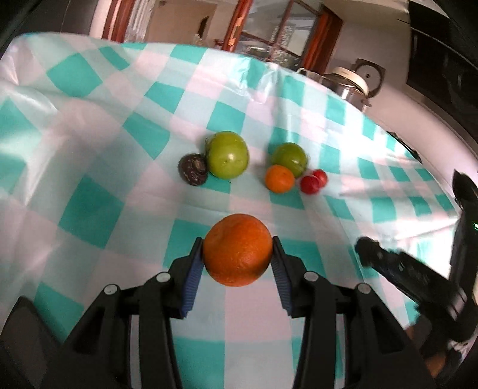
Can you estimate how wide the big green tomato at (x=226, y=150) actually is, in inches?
I'd estimate 2.1 in.
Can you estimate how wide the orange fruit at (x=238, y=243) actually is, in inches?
I'd estimate 1.6 in.
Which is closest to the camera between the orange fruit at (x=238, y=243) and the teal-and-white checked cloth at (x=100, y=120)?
That would be the orange fruit.
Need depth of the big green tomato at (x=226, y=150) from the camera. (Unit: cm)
I'd say 22.1 cm.
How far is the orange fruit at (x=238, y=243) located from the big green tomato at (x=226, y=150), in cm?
Just about 15.1 cm.
